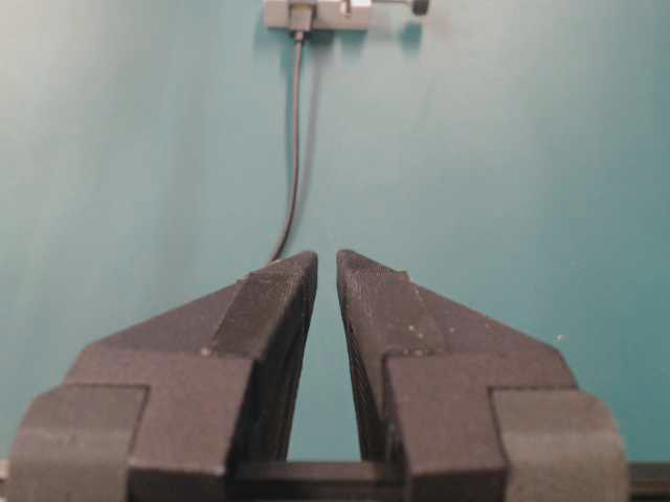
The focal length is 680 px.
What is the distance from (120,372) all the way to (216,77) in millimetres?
321

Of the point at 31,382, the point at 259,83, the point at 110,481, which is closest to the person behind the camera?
the point at 110,481

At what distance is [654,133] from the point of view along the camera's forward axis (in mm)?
379

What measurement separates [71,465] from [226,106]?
0.323 meters

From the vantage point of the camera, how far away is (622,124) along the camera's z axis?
1.250ft

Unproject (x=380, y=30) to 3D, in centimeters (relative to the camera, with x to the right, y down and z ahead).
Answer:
(3.0, -13.5, 40.0)

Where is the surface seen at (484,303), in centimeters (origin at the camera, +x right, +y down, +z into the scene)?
(7.2, 2.0, 31.7)

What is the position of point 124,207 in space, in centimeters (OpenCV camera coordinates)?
(-10.3, -2.7, 33.9)

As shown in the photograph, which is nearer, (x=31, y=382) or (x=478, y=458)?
(x=478, y=458)

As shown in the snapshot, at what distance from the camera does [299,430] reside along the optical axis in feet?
0.922

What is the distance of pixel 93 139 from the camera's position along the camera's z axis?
1.167ft

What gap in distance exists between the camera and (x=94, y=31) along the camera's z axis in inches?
15.16

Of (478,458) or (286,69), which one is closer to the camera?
(478,458)

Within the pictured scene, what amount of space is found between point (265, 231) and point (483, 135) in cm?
13.2

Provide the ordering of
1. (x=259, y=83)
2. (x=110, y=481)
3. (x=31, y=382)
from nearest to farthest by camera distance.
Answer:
(x=110, y=481), (x=31, y=382), (x=259, y=83)

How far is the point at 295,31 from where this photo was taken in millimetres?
373

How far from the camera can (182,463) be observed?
68 millimetres

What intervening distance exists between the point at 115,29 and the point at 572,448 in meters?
0.380

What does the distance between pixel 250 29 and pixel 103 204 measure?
0.446 ft

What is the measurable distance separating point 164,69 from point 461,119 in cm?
16.7

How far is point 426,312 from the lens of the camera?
10.3 centimetres

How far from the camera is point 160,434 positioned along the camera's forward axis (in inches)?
2.81

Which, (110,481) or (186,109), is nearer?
(110,481)
